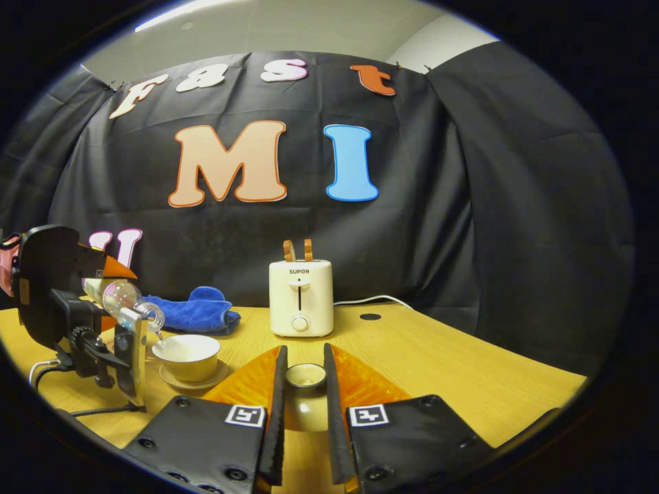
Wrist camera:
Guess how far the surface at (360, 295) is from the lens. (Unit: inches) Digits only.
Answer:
26.4
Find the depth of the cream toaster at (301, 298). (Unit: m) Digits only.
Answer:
0.399
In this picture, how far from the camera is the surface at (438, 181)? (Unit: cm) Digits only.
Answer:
65.0
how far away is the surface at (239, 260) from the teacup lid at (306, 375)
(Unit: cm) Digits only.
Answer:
58.4
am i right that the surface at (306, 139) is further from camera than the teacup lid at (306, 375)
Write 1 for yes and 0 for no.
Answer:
1
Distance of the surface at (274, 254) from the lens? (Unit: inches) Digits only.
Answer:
25.5
